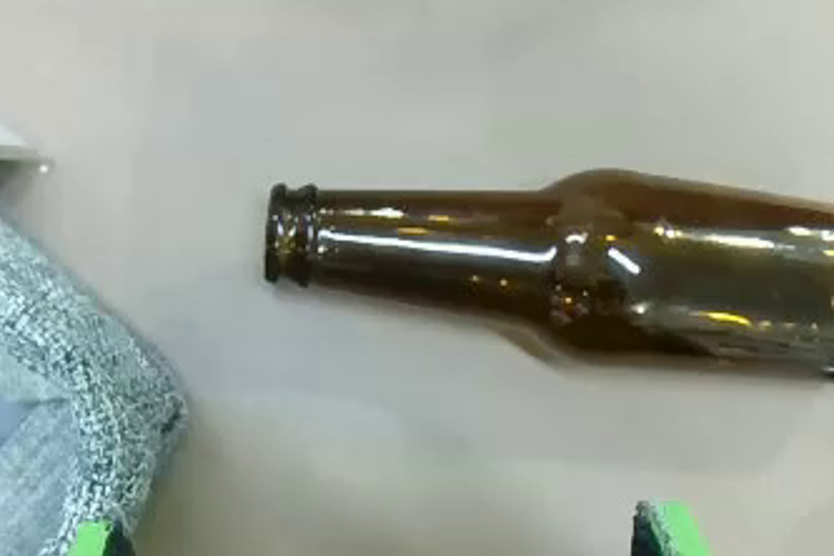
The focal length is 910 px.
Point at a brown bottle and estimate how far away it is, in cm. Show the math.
Location: (617, 261)
Edge pixels: (589, 353), (607, 171)
Size in the image = √((607 - 589)² + (353 - 171)²) = 183 px
Actual size ≈ 5.0 cm
Depth = focal length × actual size / size in the image = 910 × 5.0 / 183 = 24.9 cm
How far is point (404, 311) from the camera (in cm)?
26.2
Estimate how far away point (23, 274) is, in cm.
16.5
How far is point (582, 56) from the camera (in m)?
0.282
